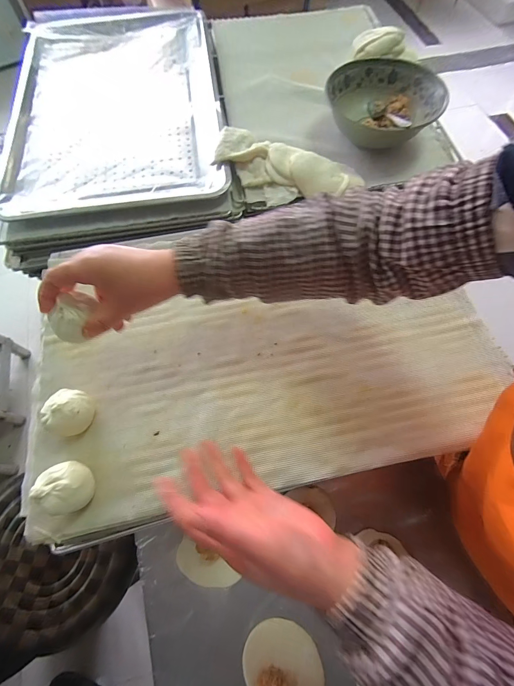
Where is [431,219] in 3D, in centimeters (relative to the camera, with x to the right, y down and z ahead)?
(13.3, -9.2, 23.3)

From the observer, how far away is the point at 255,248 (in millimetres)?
282

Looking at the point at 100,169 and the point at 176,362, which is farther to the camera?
the point at 100,169

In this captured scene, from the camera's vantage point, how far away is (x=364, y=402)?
1.171 ft

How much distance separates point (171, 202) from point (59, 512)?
454 mm

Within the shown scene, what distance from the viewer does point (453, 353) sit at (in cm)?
39.0

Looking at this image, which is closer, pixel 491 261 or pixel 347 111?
pixel 491 261

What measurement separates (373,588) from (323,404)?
0.19m

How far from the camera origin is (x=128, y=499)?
1.019 ft

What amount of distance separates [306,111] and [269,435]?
2.032 feet

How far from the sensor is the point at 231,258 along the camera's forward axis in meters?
0.28

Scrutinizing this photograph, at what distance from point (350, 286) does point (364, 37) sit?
61.2 centimetres

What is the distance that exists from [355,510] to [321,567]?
287 millimetres

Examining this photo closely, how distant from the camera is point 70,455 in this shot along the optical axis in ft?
1.09

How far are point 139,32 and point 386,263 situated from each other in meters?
0.88

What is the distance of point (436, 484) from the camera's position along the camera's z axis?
0.45 meters

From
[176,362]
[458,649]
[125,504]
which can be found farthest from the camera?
[176,362]

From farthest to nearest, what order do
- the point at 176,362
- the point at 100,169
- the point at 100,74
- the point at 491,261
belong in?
the point at 100,74
the point at 100,169
the point at 176,362
the point at 491,261

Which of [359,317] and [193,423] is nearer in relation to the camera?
[193,423]

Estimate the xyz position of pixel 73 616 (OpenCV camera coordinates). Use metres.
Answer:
(-0.325, 0.488, 0.475)

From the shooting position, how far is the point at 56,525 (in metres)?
0.30

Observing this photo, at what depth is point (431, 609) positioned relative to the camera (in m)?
0.18

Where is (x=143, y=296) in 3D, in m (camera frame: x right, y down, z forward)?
(-0.109, -0.042, 0.280)
